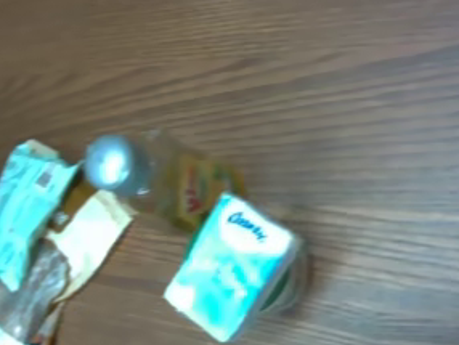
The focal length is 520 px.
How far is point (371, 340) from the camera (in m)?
0.37
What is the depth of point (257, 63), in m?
0.42
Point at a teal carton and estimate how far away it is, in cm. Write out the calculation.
Position in the image: (227, 268)
Opposite edges: (199, 327), (271, 220)
Apparent size = sqrt((271 - 199)^2 + (327 - 220)^2) = 129 px
Physical size ≈ 7.5 cm
Depth = focal length * physical size / apparent size = 520 * 7.5 / 129 = 30.2 cm
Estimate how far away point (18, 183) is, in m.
0.48
